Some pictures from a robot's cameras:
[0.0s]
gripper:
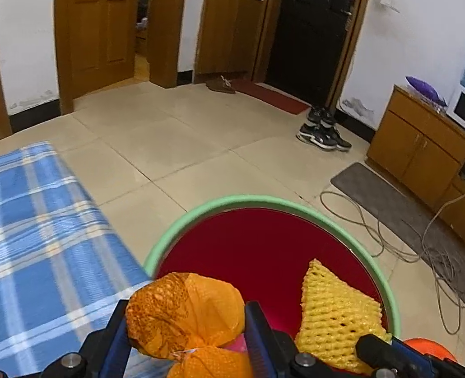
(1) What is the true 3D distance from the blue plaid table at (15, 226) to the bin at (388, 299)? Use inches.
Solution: 14.0
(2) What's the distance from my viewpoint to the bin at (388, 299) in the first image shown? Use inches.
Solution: 8.9
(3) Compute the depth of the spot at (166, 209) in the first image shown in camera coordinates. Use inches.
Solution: 41.2
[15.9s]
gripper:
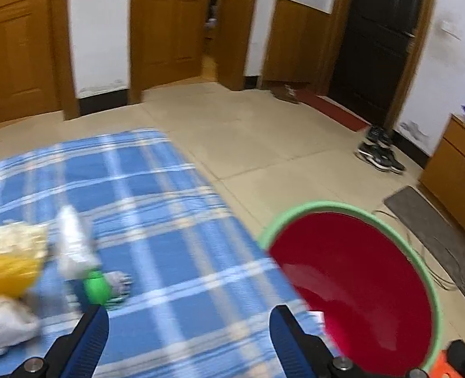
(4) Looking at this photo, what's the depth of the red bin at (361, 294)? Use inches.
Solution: 14.9
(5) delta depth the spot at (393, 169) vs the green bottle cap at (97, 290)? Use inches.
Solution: 60.0
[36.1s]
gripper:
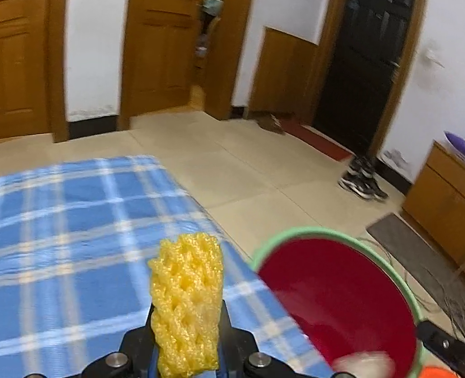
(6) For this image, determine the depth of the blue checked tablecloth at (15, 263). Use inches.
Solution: 7.6
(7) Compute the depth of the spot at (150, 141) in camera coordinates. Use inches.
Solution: 69.2
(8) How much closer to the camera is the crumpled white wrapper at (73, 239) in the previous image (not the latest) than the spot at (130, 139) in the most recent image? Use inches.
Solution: 60.4
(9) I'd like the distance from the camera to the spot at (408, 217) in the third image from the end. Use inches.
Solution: 54.5
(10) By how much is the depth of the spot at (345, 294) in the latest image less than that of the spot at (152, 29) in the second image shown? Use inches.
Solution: 54.9
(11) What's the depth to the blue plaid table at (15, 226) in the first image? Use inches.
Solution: 7.4
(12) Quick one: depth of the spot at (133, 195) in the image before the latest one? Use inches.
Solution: 10.6
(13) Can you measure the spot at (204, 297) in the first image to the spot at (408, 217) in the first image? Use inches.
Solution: 65.2
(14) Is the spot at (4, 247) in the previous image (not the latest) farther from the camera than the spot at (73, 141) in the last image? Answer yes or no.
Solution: No
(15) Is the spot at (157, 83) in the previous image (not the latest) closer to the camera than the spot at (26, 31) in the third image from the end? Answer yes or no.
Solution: No
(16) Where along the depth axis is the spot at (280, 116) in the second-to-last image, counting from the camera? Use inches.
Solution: 78.3
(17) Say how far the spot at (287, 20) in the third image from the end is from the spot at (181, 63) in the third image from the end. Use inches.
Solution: 46.4
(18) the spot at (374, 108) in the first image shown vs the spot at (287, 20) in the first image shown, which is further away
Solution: spot at (287, 20) in the first image shown
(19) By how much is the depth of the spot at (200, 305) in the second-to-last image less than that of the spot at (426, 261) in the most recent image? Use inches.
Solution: 44.6
